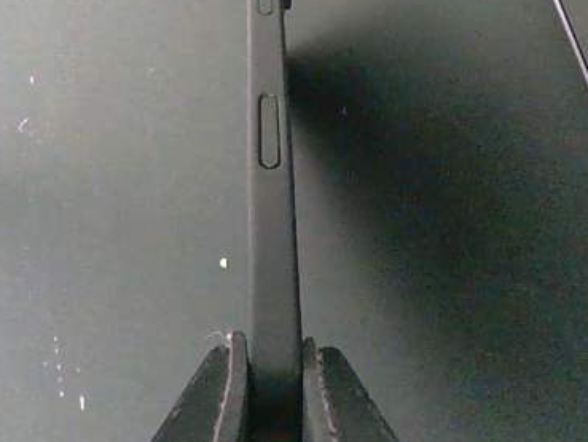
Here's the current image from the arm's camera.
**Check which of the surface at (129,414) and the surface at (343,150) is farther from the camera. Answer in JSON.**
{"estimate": "surface at (129,414)"}

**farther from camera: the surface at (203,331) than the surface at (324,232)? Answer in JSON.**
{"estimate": true}

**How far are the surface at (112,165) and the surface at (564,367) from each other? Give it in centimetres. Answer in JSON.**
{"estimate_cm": 21.4}

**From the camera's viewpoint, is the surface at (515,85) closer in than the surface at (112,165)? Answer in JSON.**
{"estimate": true}

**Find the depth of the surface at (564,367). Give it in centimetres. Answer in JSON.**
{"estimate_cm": 13.6}

